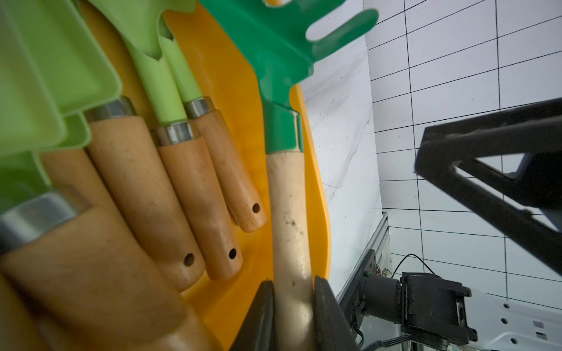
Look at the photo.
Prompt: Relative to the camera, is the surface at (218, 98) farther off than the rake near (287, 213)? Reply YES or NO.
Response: YES

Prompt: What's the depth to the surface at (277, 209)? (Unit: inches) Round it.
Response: 3 inches

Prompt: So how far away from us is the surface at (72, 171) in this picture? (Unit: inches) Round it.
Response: 3 inches

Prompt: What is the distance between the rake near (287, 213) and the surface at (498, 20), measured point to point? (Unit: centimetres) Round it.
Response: 65 centimetres

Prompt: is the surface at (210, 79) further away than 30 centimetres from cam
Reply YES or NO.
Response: NO

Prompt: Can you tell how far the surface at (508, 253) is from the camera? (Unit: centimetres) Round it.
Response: 47 centimetres

